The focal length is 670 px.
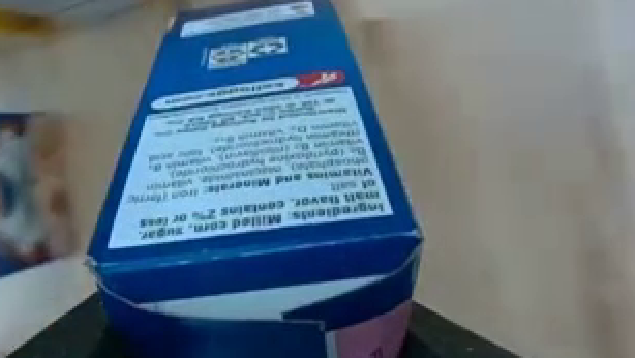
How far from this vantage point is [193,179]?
0.092 m

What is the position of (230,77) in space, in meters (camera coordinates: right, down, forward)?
(-0.016, -0.019, 0.124)

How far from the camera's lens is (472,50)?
30.6 centimetres

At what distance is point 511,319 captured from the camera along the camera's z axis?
311 millimetres

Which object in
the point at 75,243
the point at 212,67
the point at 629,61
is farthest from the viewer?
the point at 75,243

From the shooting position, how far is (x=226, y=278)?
7.8cm

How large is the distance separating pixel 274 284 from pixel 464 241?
0.245 meters

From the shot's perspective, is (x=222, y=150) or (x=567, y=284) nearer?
(x=222, y=150)

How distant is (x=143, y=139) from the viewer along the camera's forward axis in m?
0.105

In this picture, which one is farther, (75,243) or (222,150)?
(75,243)

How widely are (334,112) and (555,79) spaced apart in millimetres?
216

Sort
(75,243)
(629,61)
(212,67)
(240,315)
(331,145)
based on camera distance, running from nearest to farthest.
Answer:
1. (240,315)
2. (331,145)
3. (212,67)
4. (629,61)
5. (75,243)

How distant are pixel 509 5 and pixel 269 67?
0.202 m

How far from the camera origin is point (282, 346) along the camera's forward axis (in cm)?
7.8

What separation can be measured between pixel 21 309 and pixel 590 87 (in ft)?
0.940

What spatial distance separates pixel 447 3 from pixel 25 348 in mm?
267

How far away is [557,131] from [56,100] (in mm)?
226

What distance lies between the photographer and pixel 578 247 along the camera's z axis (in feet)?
0.990

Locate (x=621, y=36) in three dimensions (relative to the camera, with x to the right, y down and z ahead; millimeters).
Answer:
(116, -56, 291)

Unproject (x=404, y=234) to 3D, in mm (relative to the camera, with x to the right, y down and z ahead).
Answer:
(9, 6, 79)

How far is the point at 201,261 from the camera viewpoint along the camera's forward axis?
77mm

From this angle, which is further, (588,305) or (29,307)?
(29,307)

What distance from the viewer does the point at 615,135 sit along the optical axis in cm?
29.5
